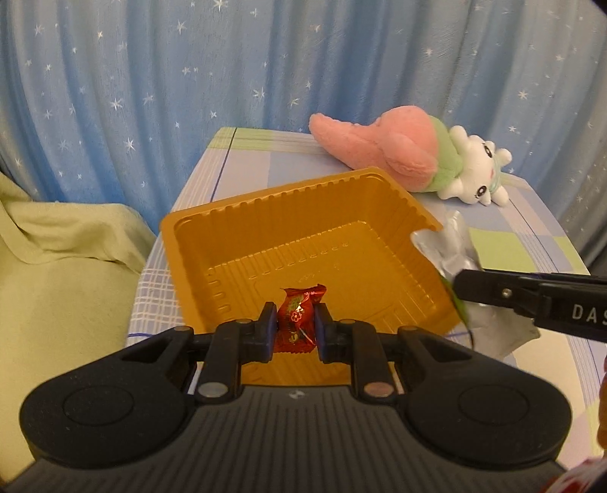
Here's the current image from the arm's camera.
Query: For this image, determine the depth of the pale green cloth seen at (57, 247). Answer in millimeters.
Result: The camera is 630mm from the pale green cloth seen at (57, 247).
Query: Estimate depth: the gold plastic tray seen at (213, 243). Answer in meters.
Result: Around 0.286m.
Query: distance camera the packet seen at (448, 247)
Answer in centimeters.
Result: Roughly 16.7cm from the viewpoint.
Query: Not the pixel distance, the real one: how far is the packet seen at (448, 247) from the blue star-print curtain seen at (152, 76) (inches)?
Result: It comes to 25.4in.
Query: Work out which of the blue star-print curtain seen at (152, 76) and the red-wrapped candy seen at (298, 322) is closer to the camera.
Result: The red-wrapped candy is the nearer one.
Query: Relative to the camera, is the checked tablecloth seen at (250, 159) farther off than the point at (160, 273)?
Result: Yes.
